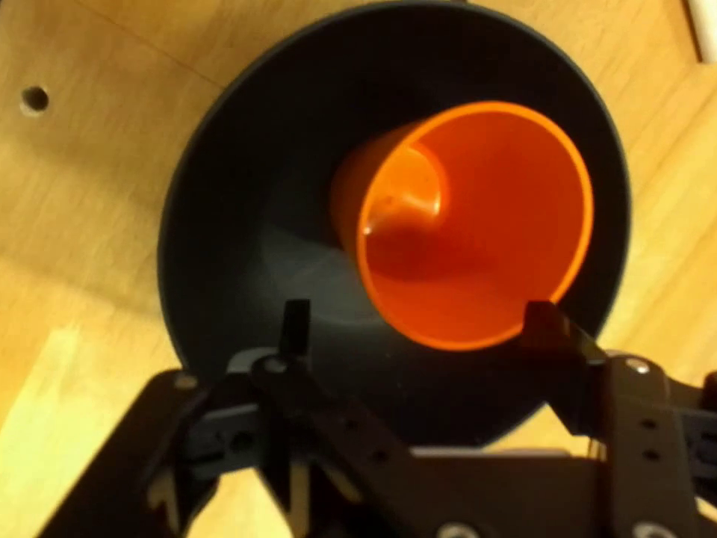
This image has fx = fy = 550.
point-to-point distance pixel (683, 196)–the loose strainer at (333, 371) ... Loose strainer not found
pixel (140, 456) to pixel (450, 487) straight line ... 5.1 centimetres
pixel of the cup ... (482, 225)
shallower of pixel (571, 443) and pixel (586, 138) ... Pixel (586, 138)
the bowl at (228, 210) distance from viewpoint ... 22.1 centimetres
